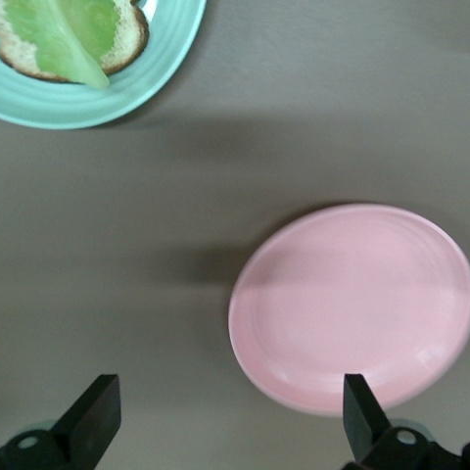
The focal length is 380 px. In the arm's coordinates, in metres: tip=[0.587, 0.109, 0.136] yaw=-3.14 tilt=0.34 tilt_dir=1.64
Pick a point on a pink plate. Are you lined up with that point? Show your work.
Pink plate: pixel (352, 305)
Going straight down, the gripper lands at: (237, 240)
Error right in the picture ~ 0.096 m
Error up in the picture ~ -0.062 m
Picture right, in the arm's axes = (cos(yaw), sin(yaw)) = (cos(-3.14), sin(-3.14)) = (-1.000, -0.002)
Picture up, in the arm's axes = (-sin(yaw), cos(yaw)) = (0.002, -1.000)
Move = error right * picture right + error up * picture up = 0.096 * (-1.000, -0.002) + (-0.062) * (0.002, -1.000) = (-0.096, 0.062) m
Target = tip + move = (0.587, 0.109) + (-0.096, 0.062) = (0.491, 0.171) m
Distance to move = sqrt((-0.096)**2 + 0.062**2) = 0.114 m
Lined up (within 0.02 m)? 0.114 >= 0.02, so no
